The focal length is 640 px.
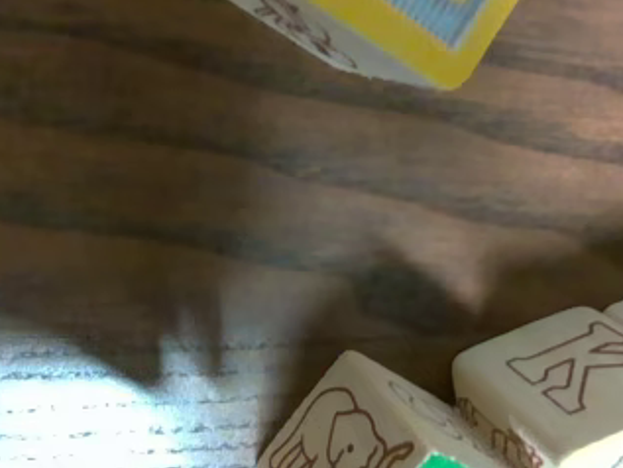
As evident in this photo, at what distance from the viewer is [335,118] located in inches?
3.96

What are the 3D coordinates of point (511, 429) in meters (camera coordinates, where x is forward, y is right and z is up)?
(0.108, 0.032, -0.032)

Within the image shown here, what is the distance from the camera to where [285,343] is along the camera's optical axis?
0.110 meters

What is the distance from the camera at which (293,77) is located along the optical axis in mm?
96

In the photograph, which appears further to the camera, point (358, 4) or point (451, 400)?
point (451, 400)

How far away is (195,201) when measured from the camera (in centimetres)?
9.6

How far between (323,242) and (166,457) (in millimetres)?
47

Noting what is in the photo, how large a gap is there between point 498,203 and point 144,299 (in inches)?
2.44

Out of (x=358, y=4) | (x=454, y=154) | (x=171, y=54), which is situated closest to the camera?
(x=358, y=4)

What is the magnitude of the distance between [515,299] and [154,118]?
0.074 meters

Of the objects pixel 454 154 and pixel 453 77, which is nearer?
pixel 453 77

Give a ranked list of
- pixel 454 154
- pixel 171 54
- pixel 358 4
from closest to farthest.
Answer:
pixel 358 4 < pixel 171 54 < pixel 454 154

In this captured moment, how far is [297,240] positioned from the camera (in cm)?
10.5

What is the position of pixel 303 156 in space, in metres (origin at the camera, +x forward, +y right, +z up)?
(0.101, -0.002, 0.012)

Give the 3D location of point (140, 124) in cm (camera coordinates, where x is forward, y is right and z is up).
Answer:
(9.0, -2.5, 1.6)

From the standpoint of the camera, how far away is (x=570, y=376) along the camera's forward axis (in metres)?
0.112

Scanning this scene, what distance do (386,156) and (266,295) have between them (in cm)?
2.9

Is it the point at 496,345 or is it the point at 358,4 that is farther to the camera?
the point at 496,345

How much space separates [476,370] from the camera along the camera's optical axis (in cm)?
11.8

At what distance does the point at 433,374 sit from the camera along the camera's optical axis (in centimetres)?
12.4

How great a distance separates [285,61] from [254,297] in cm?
3.7

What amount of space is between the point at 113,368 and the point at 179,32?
0.174ft

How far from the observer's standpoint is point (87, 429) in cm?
10.2
